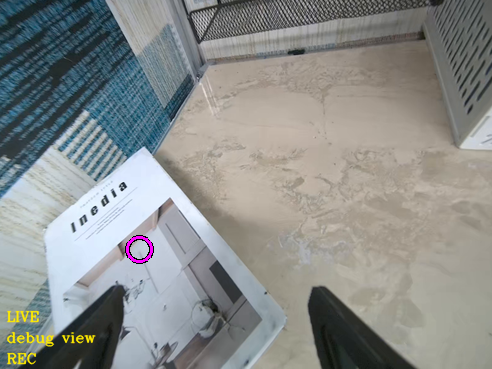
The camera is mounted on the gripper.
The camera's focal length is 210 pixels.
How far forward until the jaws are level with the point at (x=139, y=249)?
10.1 cm ahead.
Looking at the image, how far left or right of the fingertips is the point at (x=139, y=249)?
Should be 8.8 cm left.
